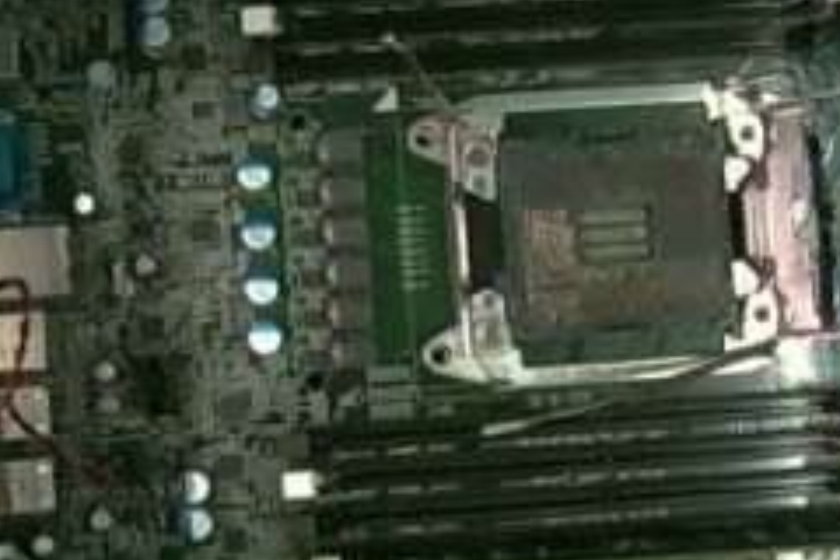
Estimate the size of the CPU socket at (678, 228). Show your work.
True size ≈ 9.4 cm
Edge pixels: (454, 246), (821, 217)
Apparent size = √((821 - 454)² + (246 - 217)²) = 368 px
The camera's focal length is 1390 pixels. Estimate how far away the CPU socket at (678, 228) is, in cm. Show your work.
Distance from the camera = focal length · true size / apparent size = 1390 · 9.4 / 368 = 35.5 cm
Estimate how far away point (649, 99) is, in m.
0.36
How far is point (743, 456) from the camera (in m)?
0.35
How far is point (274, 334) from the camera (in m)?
0.35
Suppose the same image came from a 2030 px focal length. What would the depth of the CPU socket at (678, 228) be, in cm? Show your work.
Distance from the camera = focal length · true size / apparent size = 2030 · 9.4 / 368 = 51.9 cm
